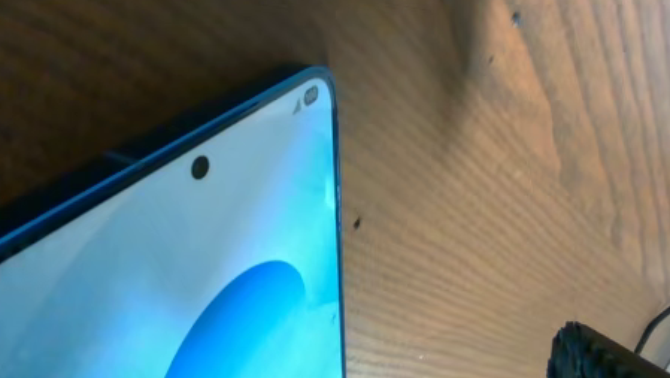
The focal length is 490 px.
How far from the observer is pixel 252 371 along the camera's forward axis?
112 millimetres

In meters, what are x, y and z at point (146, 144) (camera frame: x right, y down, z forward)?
(-0.032, -0.008, 0.082)

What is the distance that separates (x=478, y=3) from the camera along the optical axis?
117 mm

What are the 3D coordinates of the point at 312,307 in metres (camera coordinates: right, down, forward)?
(-0.006, 0.029, 0.120)

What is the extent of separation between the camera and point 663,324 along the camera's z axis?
1.385 ft

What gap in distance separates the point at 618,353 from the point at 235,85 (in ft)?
0.26

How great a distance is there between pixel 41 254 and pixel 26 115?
0.02 m

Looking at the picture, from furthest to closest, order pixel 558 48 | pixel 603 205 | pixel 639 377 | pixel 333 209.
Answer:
pixel 603 205 > pixel 558 48 > pixel 333 209 > pixel 639 377

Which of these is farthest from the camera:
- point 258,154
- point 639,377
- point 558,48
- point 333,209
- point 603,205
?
point 603,205

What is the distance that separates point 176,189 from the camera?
0.269ft

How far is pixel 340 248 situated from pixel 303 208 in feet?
0.07

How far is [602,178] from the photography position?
20.9 cm

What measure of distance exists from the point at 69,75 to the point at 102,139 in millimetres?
11

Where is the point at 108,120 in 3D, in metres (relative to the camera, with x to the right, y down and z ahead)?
(-0.037, -0.011, 0.079)

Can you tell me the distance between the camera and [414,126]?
0.12 m

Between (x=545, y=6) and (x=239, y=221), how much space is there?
0.10 meters

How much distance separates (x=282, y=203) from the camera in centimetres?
10.1

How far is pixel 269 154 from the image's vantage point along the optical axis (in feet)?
0.31

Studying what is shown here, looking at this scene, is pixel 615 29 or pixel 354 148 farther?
pixel 615 29

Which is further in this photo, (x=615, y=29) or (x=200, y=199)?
(x=615, y=29)

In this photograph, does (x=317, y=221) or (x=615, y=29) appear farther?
(x=615, y=29)

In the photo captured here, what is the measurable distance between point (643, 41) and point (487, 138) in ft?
0.29

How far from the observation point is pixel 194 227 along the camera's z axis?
0.287 feet
